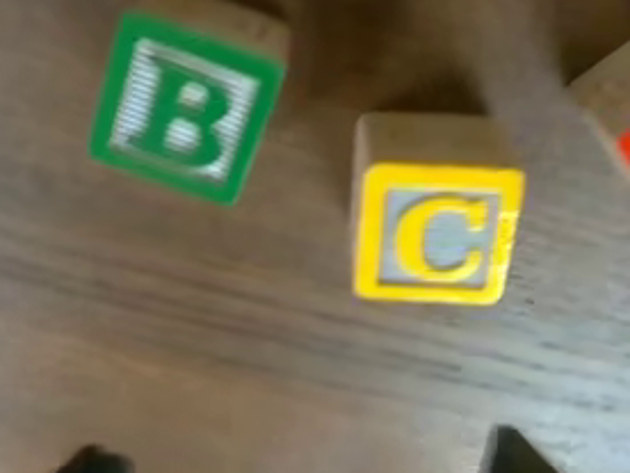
2 centimetres: is the cube @ x=439, y=174 wider than that?
A) Yes
B) No

A

What is the depth value of the cube @ x=439, y=174?
A) 13.9 centimetres
B) 7.8 centimetres

A

